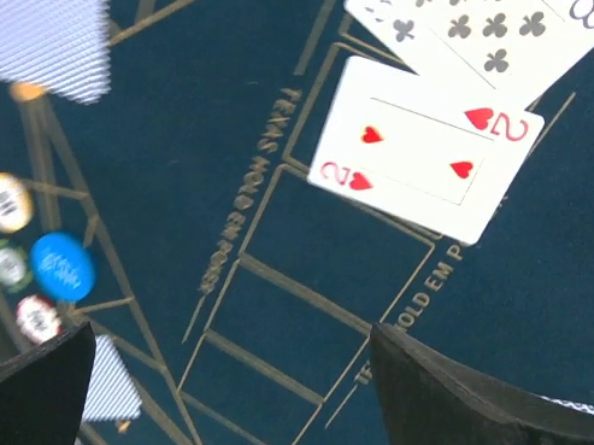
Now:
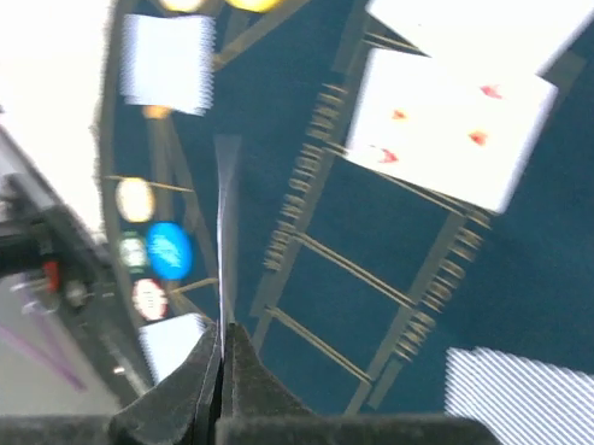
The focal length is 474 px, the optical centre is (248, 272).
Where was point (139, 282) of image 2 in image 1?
[23, 302]
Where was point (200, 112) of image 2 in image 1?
[93, 99]
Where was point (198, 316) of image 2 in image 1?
[108, 338]
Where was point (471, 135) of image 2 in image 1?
[454, 166]
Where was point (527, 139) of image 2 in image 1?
[514, 177]
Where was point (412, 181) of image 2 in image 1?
[387, 210]
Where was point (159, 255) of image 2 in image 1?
[49, 271]
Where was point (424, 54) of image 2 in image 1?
[411, 71]
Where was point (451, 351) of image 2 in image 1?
hidden
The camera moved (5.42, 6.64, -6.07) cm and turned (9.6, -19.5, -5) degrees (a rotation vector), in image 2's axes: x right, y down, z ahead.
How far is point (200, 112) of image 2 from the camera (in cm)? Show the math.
In image 1: (93, 99)
Lens distortion: small
With the camera's turn undone = (93, 99) rotated by (-9.6, 19.5, 5) degrees = (273, 186)
Shift in y = 186 − 112 = 74 px
Pixels from centre = 186 − 272 = -86 px
Depth = (focal length × move down − pixels from centre × move ahead) ÷ shift = (474 × 6.64 − (-86) × (-6.07)) ÷ 74 = (3147.36 − 522.02) ÷ 74 = 2625.34 ÷ 74 = 35.5 cm
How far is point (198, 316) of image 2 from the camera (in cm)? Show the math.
In image 1: (108, 338)
Lens distortion: small
With the camera's turn undone = (108, 338) rotated by (-9.6, 19.5, 5) degrees = (263, 412)
Shift in y = 412 − 316 = 96 px
Pixels from centre = 412 − 272 = 140 px
Depth = (focal length × move down − pixels from centre × move ahead) ÷ shift = (474 × 6.64 − 140 × (-6.07)) ÷ 96 = (3147.36 − (-849.8)) ÷ 96 = 3997.16 ÷ 96 = 41.6 cm
